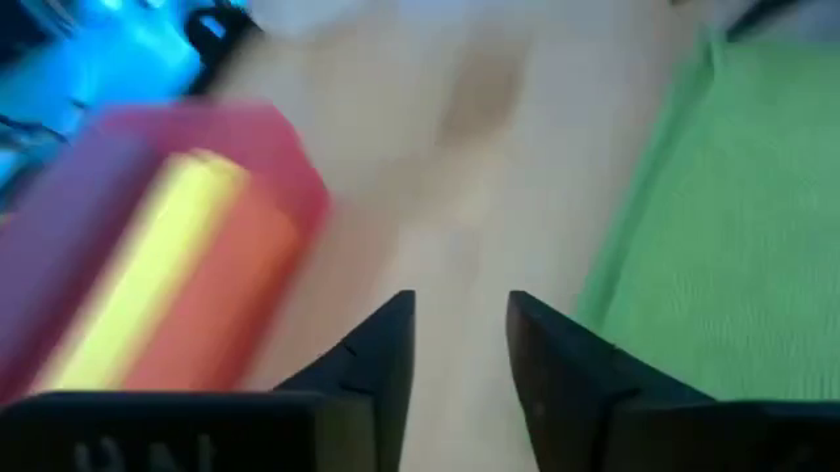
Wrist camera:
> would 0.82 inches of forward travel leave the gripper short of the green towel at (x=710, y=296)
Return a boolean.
True
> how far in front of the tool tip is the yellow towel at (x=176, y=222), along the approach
Around 3.2 inches
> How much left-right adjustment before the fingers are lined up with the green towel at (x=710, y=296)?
Right by 3.9 inches
